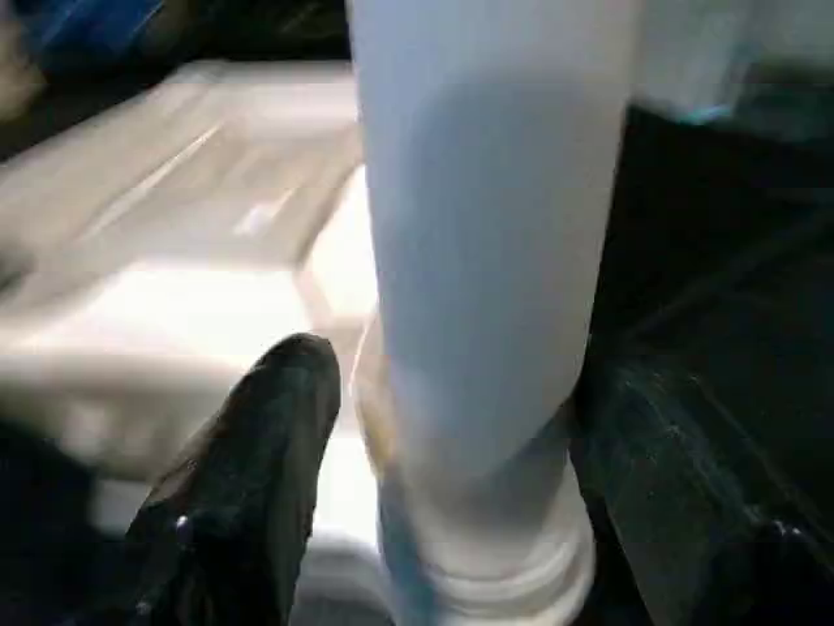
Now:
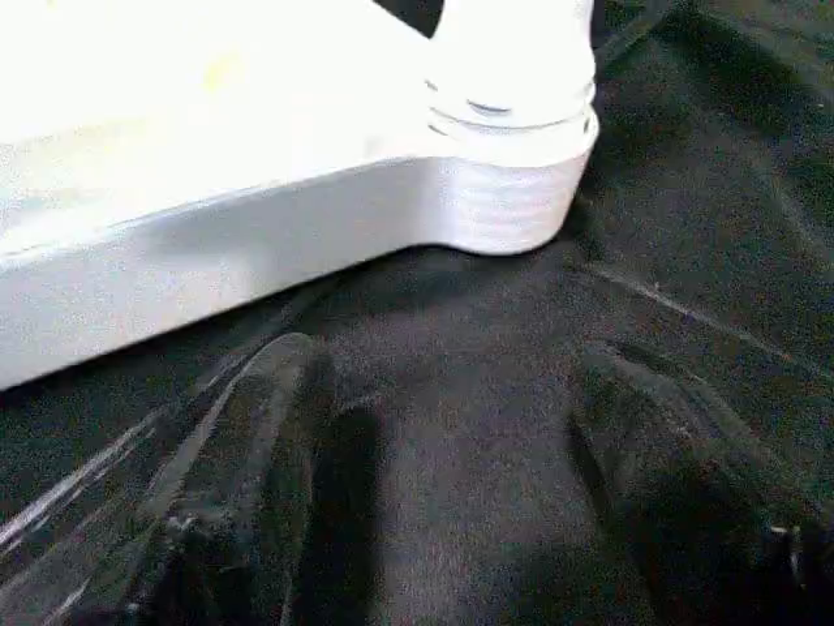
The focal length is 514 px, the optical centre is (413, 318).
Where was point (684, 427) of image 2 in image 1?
on the gripper
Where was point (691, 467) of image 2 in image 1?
on the gripper
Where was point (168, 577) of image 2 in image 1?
on the gripper
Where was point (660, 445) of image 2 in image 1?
on the gripper
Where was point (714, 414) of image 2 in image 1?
on the gripper
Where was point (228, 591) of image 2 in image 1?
on the gripper
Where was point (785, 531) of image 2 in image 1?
on the gripper
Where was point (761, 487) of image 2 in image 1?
on the gripper
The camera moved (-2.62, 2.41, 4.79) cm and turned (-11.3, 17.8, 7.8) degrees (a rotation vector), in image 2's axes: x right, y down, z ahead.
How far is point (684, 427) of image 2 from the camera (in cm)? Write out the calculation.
In image 1: it moves with the camera, so can't triangulate
Estimated depth ≈ 7.1 cm
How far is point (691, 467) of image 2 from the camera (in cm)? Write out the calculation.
In image 1: it moves with the camera, so can't triangulate
Estimated depth ≈ 6.8 cm
